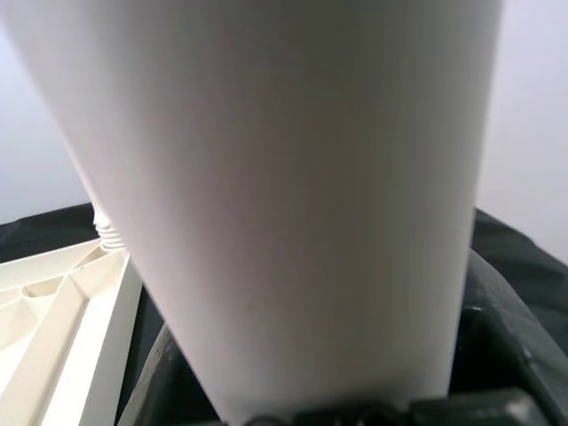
Q: distance between the spot at (362, 394) and the spot at (41, 280)?
A: 191mm
B: 320mm
Answer: B: 320mm
Q: distance between the spot at (191, 26) and the spot at (300, 393)?
A: 356mm
B: 195mm
C: 107mm
D: 59mm
Answer: D: 59mm
Between the spot at (300, 393) and the spot at (191, 26), what's closest to the camera?
A: the spot at (300, 393)
B: the spot at (191, 26)
Answer: B: the spot at (191, 26)
Now find how far the spot at (224, 220) is from the spot at (330, 273).
A: 17mm
B: 28mm
Answer: A: 17mm
